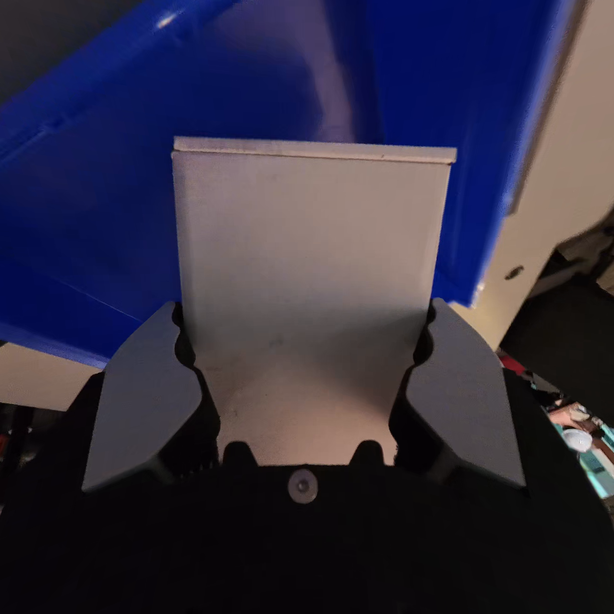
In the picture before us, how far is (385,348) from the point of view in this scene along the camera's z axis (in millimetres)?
112

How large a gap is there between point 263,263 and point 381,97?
0.144 meters

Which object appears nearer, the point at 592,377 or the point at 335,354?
the point at 335,354

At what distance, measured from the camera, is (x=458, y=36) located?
0.097 m

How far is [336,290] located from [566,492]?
0.079 metres

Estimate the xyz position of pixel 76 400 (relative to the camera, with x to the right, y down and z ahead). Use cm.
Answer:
(-6.4, 2.6, 7.2)

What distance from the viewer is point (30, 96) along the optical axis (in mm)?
64

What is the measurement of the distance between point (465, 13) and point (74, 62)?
0.123 m

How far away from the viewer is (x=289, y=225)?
96 mm

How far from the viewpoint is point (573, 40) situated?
17.4cm

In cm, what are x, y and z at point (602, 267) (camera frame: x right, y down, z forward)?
(227.5, -30.7, 198.4)

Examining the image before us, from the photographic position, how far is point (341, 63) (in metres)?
0.145

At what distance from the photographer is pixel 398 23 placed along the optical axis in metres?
0.119

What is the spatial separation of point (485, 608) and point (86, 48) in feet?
0.436

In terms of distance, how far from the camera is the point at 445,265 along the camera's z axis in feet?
0.662

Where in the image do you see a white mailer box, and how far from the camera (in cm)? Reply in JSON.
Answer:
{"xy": [310, 252], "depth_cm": 9.9}

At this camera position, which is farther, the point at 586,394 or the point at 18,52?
the point at 586,394

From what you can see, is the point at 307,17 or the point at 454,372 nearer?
the point at 454,372
